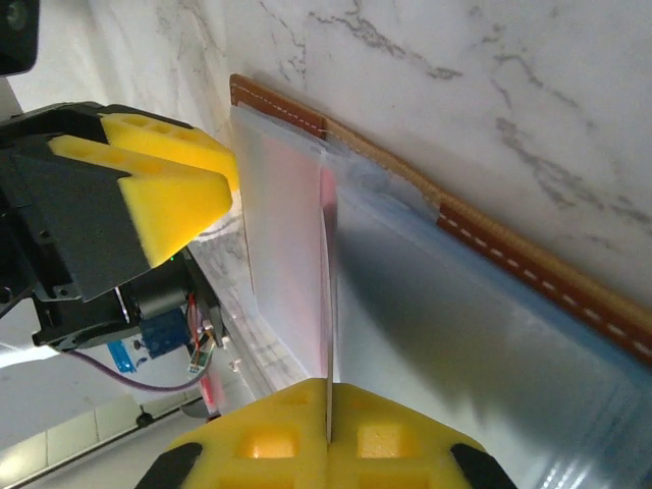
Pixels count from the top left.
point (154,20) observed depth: 22.9 centimetres.
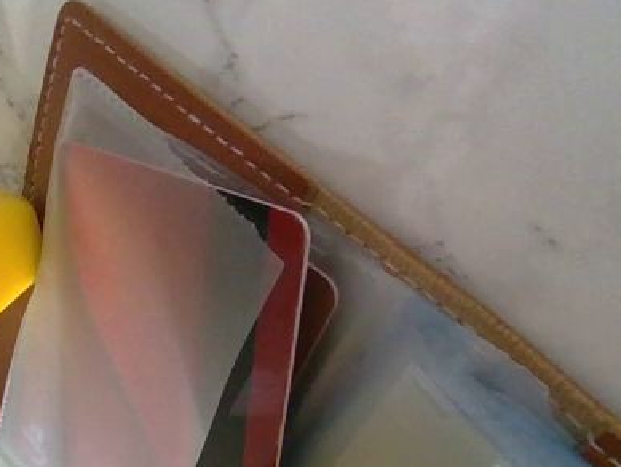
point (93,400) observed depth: 11.1 centimetres.
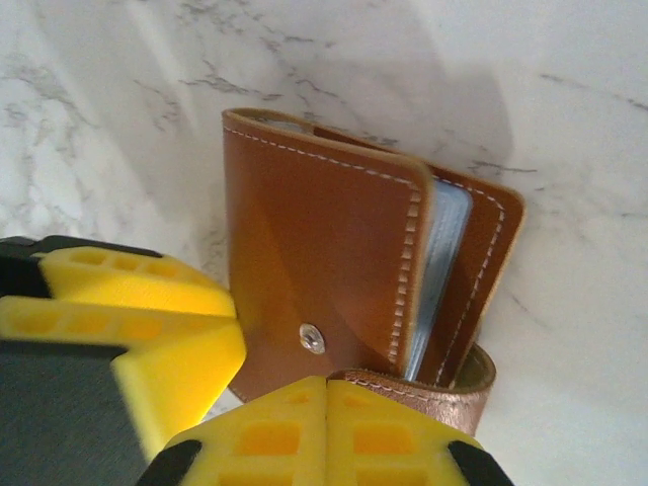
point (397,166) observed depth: 7.7 centimetres.
